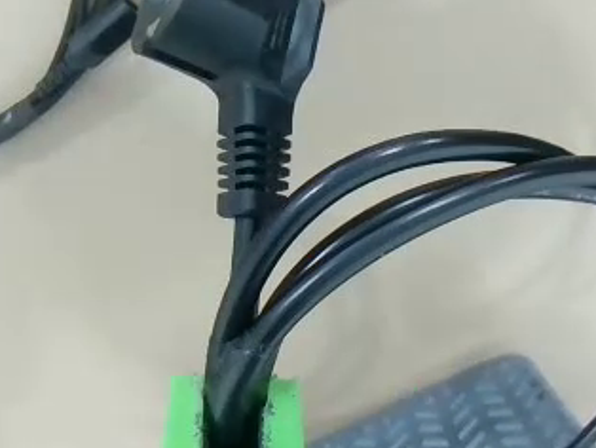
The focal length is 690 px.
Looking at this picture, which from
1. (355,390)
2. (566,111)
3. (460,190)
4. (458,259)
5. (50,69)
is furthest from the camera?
(355,390)

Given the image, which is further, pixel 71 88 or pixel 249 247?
pixel 71 88

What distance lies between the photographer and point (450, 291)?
1.049 ft

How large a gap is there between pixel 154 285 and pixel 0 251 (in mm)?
77

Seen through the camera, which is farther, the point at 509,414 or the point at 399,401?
the point at 399,401

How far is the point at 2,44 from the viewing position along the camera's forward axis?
282 mm

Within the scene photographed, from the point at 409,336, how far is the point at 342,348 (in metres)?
0.032

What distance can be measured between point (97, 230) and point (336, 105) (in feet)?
0.399

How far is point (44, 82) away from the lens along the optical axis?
0.896 feet

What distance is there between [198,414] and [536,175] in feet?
0.266

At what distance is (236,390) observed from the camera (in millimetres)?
133

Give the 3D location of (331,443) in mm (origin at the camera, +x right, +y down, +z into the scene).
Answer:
(16, 110, 336)

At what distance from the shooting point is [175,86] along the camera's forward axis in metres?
0.289

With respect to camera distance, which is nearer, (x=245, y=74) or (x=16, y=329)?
(x=245, y=74)

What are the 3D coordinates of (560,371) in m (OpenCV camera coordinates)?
(0.135, 0.076, 0.335)

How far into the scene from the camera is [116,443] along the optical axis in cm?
34.4

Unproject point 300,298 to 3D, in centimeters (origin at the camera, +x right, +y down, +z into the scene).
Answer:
(0.0, 1.4, 13.0)

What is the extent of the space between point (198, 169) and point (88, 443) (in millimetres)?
161

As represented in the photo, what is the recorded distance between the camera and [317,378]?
0.333m

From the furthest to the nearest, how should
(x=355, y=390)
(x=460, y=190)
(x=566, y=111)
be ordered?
(x=355, y=390)
(x=566, y=111)
(x=460, y=190)

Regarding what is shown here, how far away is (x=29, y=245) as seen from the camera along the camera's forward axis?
31.1 cm

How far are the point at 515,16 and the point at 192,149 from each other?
15.1 centimetres

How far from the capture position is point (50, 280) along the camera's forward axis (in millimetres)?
316
